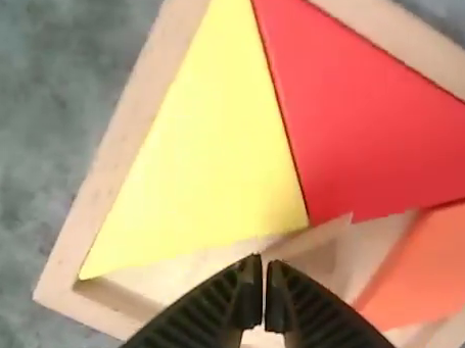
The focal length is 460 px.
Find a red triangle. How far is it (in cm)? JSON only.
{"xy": [384, 143], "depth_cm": 12.0}
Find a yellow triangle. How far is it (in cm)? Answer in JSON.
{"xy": [212, 181], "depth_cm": 12.6}
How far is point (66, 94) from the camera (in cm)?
13.0
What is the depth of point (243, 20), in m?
0.111
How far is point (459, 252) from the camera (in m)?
0.132
